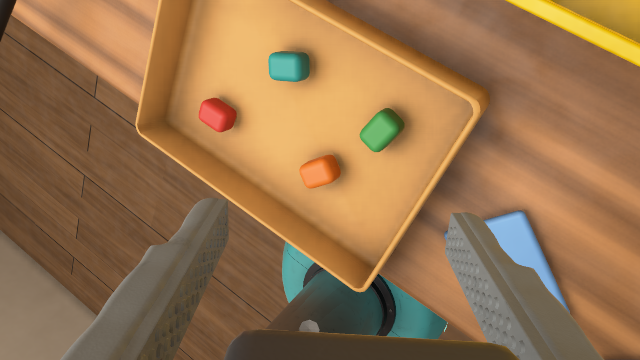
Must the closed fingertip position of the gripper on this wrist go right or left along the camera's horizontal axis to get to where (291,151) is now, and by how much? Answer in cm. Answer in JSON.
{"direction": "left", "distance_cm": 3.2}

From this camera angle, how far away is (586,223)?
1.013 ft

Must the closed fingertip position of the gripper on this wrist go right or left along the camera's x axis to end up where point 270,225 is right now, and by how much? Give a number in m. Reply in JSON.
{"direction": "left", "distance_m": 0.049}

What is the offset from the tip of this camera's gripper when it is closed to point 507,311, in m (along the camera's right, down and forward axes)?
(0.040, 0.015, -0.057)

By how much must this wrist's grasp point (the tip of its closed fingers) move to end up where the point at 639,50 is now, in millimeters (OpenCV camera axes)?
(141, -77, 41)

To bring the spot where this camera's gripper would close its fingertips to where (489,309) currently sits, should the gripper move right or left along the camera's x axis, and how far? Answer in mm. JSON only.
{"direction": "right", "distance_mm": 39}

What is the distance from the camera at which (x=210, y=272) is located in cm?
14.4

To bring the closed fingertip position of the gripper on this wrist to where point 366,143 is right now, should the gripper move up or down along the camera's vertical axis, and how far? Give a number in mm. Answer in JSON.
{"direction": "up", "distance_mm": 44}

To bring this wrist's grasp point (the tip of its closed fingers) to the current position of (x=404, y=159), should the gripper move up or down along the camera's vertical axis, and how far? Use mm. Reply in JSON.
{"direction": "up", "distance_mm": 33}

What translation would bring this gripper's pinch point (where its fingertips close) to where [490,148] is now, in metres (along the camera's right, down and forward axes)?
(0.115, -0.040, 0.154)

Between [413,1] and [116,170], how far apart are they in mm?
1633

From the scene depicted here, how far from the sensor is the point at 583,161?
0.975 ft

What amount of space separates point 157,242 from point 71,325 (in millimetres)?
731

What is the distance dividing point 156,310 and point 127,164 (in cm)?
171.1

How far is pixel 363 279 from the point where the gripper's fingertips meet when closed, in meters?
0.218

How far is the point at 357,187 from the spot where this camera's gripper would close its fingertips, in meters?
0.211

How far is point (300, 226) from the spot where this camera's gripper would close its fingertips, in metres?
0.234

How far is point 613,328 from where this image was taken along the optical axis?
323 mm

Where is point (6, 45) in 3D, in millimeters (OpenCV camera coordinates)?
(-1235, -530, 1776)

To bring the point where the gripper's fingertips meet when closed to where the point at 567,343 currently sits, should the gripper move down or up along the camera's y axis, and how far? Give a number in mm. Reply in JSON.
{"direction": "down", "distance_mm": 18}
